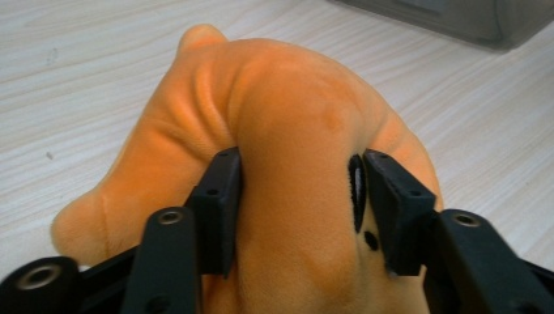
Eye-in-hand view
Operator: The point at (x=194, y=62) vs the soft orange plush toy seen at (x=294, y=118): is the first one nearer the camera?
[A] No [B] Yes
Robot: [A]
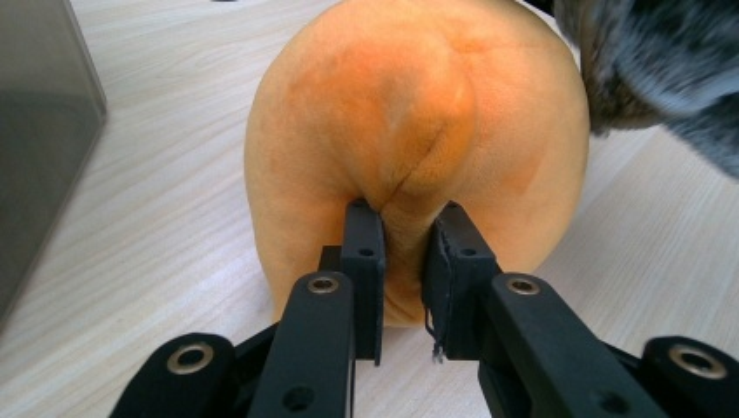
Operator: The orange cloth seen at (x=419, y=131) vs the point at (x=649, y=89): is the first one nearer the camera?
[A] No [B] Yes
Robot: [B]
